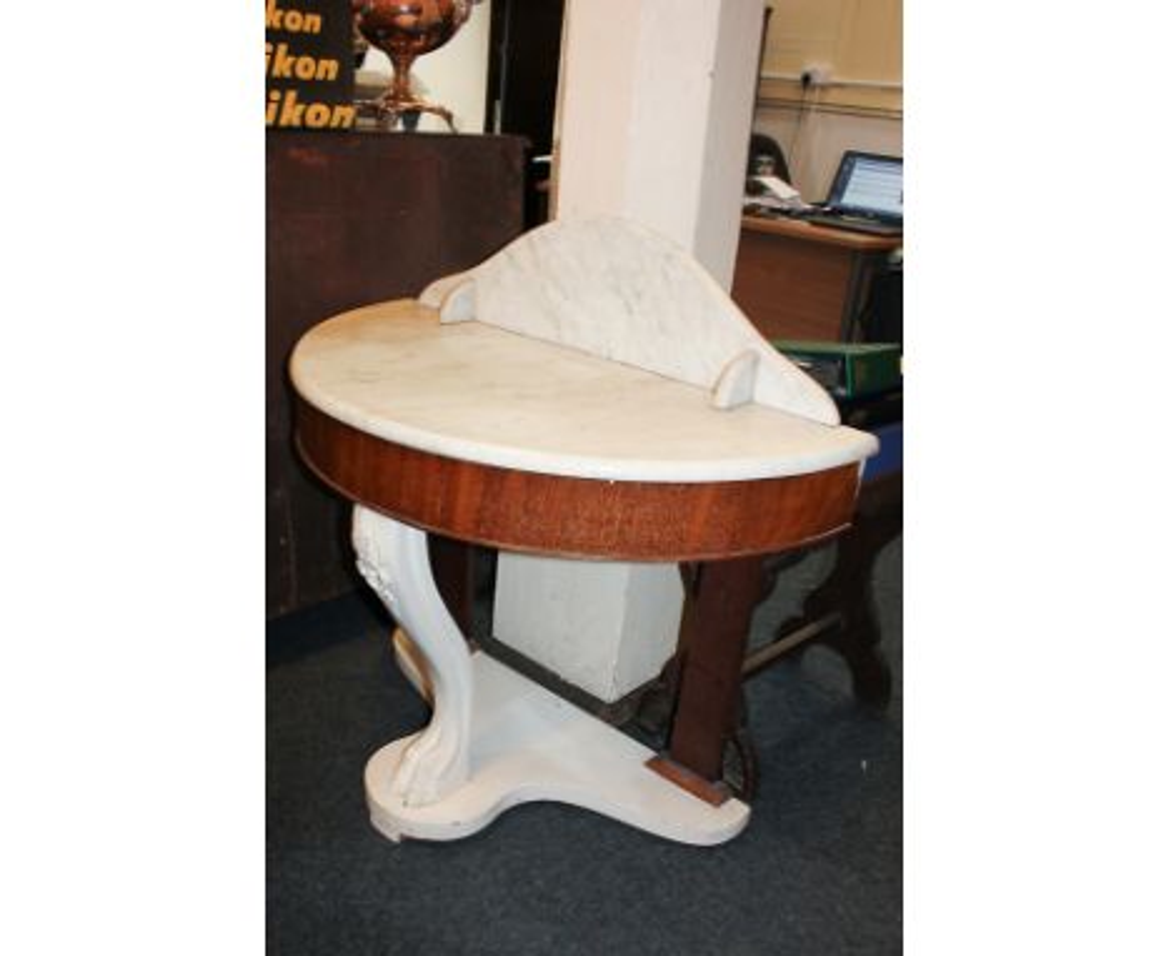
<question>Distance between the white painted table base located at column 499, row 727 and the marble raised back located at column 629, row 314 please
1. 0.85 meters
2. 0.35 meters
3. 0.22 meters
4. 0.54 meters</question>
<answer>1</answer>
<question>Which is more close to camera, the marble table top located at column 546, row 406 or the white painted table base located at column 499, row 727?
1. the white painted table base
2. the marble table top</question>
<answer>2</answer>
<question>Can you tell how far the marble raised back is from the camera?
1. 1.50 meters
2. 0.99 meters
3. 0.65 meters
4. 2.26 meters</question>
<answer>4</answer>
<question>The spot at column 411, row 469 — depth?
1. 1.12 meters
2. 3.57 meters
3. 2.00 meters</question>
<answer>3</answer>
